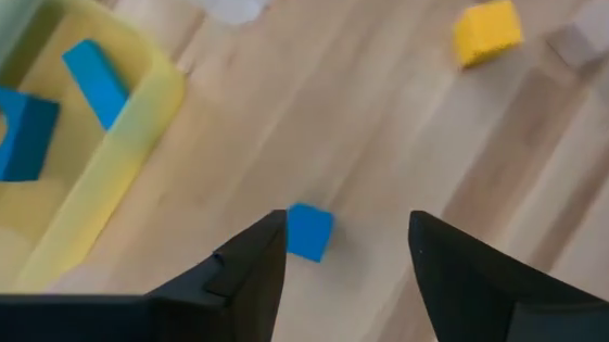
I need to know which is nearer the camera, the surface at (363,12) or the small yellow wooden cube near (485,32).
Answer:
the small yellow wooden cube near (485,32)
I'd like the distance from the camera to the surface at (447,20).
Answer:
247 mm
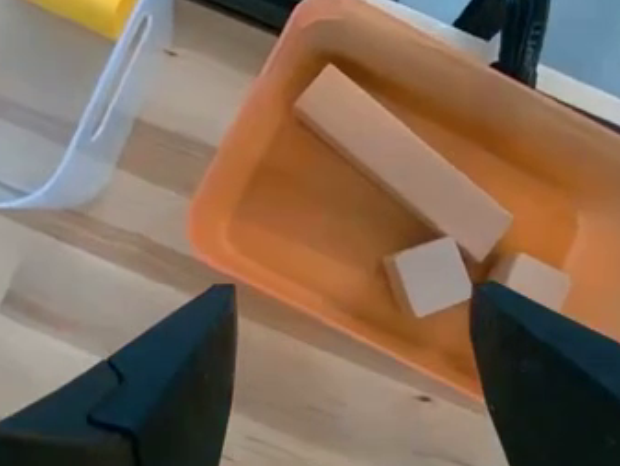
I need to know which is nearer the camera, the surface at (619,437) or the surface at (611,266).
Answer:
the surface at (619,437)
I'd like the distance from the camera to the orange bin near (258,231).
Answer:
305 mm
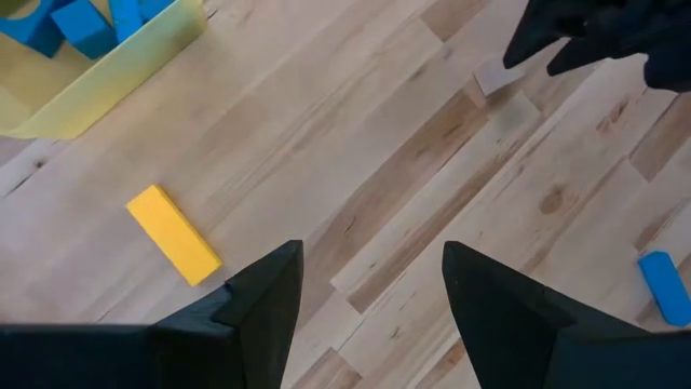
I'd like the distance from the camera to the yellow bar near (173,233).
Answer:
295 mm
